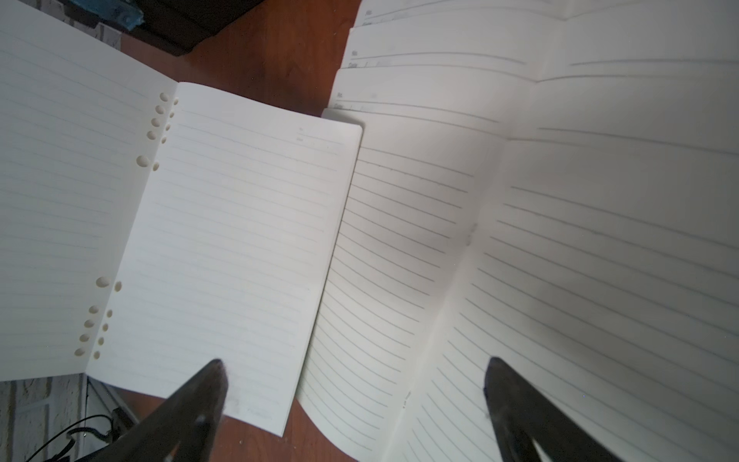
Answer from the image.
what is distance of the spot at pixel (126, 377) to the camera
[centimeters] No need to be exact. around 18 cm
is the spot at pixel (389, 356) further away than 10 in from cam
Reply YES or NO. NO
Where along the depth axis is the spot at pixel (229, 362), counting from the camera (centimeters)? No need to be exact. around 19 cm
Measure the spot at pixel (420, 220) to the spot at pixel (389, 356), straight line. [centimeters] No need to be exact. around 8 cm
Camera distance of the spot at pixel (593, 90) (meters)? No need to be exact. around 0.11 m
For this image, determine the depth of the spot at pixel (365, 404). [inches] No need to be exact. around 7 in
